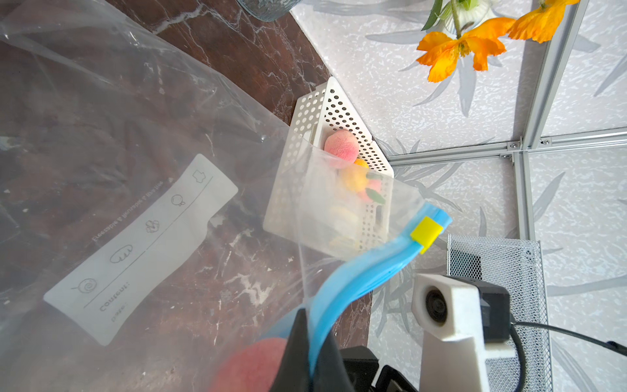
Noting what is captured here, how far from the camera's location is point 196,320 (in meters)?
0.260

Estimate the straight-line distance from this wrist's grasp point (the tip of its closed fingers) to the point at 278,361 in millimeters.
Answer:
52

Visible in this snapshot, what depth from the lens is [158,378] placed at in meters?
0.230

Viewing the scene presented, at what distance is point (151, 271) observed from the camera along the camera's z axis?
22.7 cm

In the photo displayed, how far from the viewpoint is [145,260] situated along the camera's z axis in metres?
0.222

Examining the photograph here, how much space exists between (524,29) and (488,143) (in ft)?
1.597

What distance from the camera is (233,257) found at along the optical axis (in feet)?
0.992

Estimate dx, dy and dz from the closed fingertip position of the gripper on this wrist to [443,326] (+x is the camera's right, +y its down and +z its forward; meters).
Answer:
(0.079, 0.023, 0.036)

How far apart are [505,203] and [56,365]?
89.8cm

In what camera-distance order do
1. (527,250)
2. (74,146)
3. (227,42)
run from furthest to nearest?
(527,250)
(227,42)
(74,146)

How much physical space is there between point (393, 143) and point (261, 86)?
1.896 feet

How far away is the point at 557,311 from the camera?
52.3 centimetres

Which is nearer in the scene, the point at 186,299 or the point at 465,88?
the point at 186,299

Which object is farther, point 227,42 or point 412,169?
point 412,169

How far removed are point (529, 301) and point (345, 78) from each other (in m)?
0.658

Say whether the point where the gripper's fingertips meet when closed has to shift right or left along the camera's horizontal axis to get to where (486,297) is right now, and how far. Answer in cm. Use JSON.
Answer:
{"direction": "right", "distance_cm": 9.9}

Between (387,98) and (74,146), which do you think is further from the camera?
(387,98)

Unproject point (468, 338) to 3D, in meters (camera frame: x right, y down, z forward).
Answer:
(0.088, 0.076, 0.123)

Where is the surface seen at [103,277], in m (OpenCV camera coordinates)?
(-0.188, 0.070, 0.197)

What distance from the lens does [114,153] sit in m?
0.205

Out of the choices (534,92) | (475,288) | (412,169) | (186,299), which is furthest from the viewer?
(412,169)

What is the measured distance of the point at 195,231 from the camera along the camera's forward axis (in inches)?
10.45

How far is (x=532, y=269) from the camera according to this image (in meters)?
0.502

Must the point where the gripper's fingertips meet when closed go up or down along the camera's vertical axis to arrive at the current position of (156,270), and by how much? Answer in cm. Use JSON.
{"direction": "down", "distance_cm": 2.4}

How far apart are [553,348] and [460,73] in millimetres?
632

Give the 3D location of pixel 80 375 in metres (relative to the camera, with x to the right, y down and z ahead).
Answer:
(-0.196, 0.143, 0.185)

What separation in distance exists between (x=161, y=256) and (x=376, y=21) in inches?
20.08
